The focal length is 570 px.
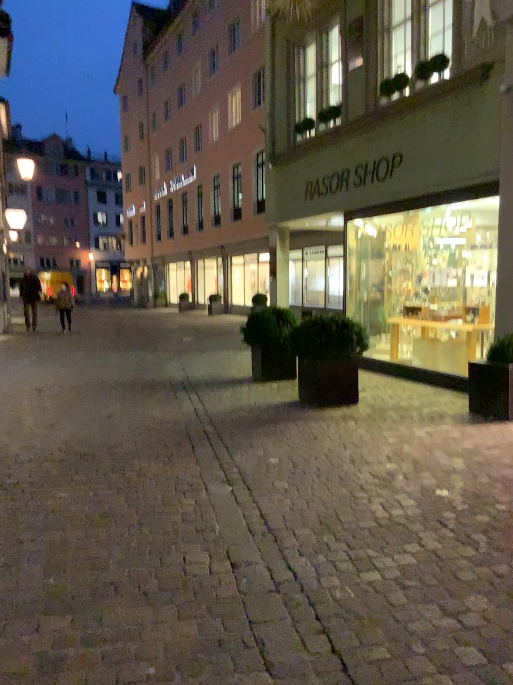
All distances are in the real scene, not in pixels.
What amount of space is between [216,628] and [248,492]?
141 cm

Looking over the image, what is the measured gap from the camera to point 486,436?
4.66 m

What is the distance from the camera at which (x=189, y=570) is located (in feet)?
8.38

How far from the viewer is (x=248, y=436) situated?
478 cm

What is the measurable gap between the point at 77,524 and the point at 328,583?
4.49 feet

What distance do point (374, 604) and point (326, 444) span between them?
2252 mm

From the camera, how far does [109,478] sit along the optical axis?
12.2 ft

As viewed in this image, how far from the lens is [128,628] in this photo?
2111mm

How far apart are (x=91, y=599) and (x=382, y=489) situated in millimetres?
1916

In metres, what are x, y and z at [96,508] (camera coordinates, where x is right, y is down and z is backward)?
(-0.90, 0.98, -3.21)

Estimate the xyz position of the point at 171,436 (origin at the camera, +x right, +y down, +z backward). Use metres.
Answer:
(-0.71, 0.85, -4.77)

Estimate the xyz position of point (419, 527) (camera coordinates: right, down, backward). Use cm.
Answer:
(87, 101, -299)

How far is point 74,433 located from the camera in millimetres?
4793

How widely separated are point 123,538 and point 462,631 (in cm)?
162

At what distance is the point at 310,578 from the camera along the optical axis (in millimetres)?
2500

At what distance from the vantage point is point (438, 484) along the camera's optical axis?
3590 mm

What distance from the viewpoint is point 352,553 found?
2.71m
